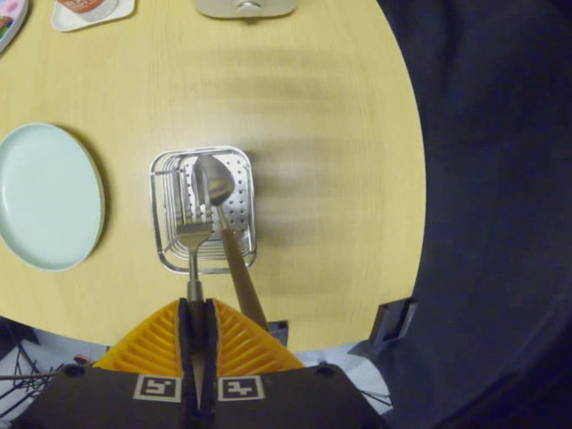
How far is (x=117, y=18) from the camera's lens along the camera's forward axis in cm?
20.4

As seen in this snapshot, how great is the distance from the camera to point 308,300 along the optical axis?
337 mm

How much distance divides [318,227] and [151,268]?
0.669ft

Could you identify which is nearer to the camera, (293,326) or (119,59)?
(119,59)

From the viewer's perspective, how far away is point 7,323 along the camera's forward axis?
93.8 cm

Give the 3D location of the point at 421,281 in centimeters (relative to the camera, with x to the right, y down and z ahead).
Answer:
(21.6, 11.9, 36.9)

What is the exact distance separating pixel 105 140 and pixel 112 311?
10.35 inches

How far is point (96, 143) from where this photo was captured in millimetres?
247

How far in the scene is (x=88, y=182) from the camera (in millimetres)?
248

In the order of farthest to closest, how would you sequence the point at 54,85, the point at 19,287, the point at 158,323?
the point at 19,287
the point at 54,85
the point at 158,323

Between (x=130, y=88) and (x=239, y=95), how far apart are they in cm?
12.8

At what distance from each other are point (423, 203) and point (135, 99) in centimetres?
38.8

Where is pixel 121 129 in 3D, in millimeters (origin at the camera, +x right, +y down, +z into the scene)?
(-179, -107, 251)

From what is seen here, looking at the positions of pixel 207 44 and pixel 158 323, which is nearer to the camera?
pixel 158 323

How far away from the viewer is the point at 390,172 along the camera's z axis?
0.319 metres

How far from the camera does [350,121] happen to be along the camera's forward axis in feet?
0.973

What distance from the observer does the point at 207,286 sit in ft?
1.015

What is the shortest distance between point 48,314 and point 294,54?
554 millimetres

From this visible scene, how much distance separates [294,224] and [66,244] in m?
0.282

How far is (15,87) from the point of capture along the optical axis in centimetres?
19.6

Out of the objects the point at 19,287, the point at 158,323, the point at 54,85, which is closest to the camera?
the point at 158,323

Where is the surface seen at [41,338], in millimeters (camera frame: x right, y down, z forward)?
(-1418, 1023, 1040)

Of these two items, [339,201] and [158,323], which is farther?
[339,201]
